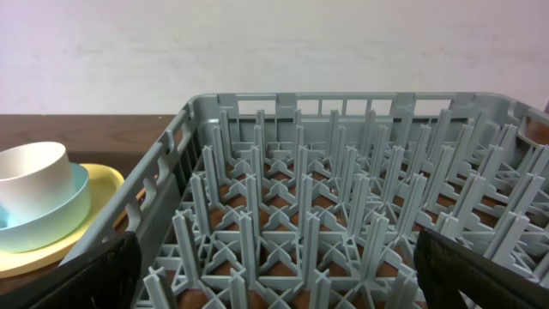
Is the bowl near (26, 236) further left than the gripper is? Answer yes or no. Yes.
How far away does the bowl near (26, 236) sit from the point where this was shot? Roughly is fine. It's 0.28 m away.
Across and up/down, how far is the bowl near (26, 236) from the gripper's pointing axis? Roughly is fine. Move 0.25 m to the left and 0.12 m down.
